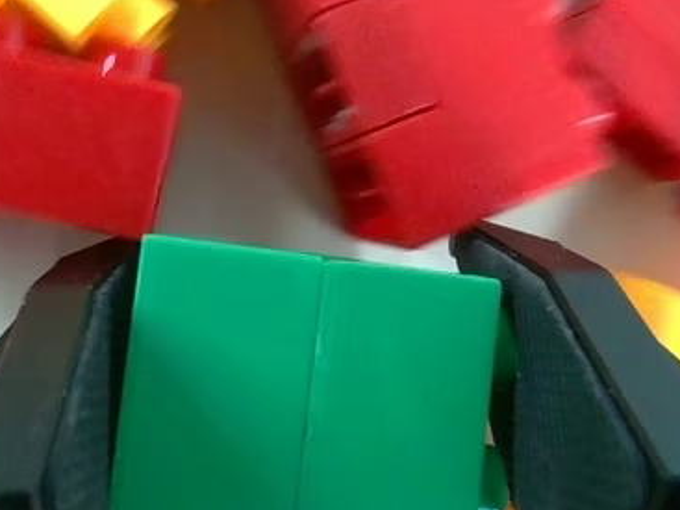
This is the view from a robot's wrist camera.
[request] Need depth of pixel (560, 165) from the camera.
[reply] The camera is 0.10 metres from pixel (560, 165).
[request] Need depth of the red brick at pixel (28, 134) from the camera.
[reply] The camera is 0.08 metres from the red brick at pixel (28, 134).
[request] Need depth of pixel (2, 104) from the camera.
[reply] The camera is 0.08 metres from pixel (2, 104).
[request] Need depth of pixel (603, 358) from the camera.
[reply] The camera is 0.07 metres from pixel (603, 358).
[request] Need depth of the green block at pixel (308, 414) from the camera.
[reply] The camera is 0.08 metres from the green block at pixel (308, 414).
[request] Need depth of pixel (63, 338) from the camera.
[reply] The camera is 0.07 metres from pixel (63, 338).
